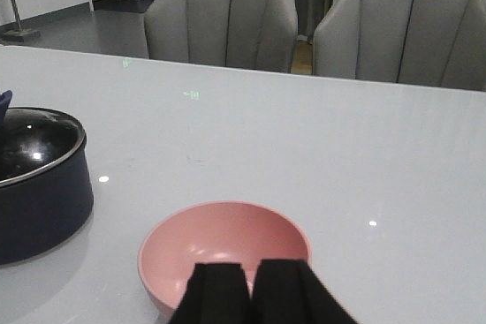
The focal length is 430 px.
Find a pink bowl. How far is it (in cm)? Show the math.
Location: (222, 230)
Endpoints: (139, 274), (295, 224)
Size in pixels = √((295 - 139)² + (274 - 224)²) = 164 px
Actual size ≈ 14.2 cm
Distance = focal length × actual size / size in pixels = 430 × 14.2 / 164 = 37.2 cm
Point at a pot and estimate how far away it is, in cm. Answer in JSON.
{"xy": [26, 186], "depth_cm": 38.0}
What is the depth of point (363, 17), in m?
1.132
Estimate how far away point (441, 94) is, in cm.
78.2
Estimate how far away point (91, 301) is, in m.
0.377
